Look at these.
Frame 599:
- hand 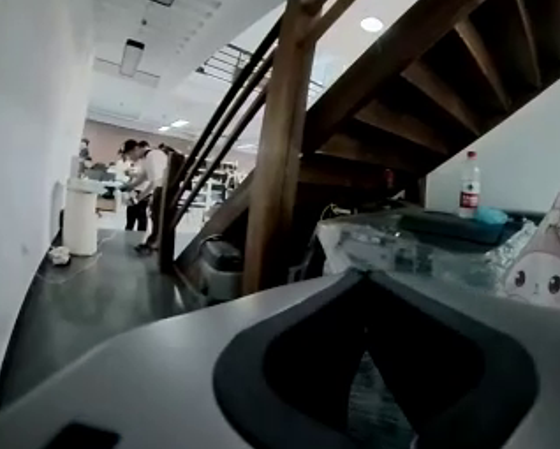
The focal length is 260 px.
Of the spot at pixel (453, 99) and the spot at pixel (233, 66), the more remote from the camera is the spot at pixel (233, 66).
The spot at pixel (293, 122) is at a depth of 116 centimetres.
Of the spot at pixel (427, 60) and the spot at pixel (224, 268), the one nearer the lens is the spot at pixel (427, 60).
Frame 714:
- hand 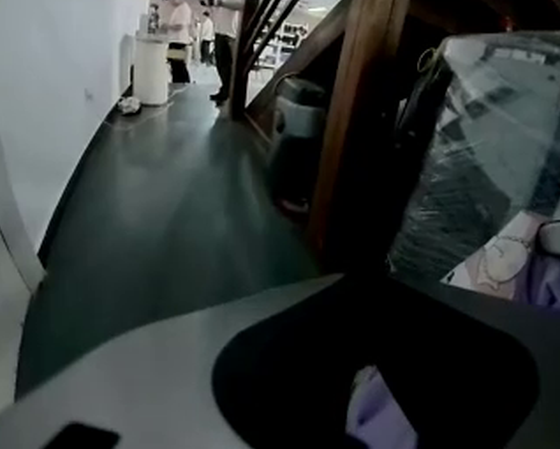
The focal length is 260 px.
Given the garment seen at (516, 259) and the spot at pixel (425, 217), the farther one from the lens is the spot at pixel (425, 217).
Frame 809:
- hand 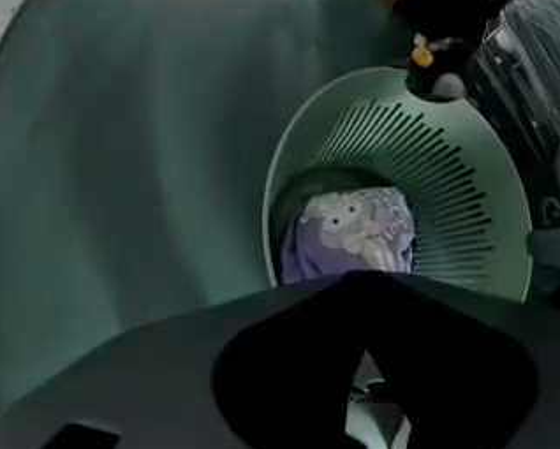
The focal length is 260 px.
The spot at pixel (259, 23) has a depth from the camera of 58 centimetres.
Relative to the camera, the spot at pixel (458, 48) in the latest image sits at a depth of 52 centimetres.
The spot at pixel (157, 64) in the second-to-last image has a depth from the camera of 253 centimetres.
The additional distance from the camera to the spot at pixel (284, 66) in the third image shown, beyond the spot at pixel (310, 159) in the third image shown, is 11 centimetres.
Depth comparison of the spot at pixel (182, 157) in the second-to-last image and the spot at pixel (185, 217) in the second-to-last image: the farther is the spot at pixel (182, 157) in the second-to-last image.
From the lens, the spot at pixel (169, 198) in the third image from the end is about 284 centimetres away.
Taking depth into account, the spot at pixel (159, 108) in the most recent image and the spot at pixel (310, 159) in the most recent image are 33 centimetres apart.
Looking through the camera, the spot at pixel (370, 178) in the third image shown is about 52 centimetres away.
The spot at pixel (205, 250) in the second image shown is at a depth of 125 centimetres.
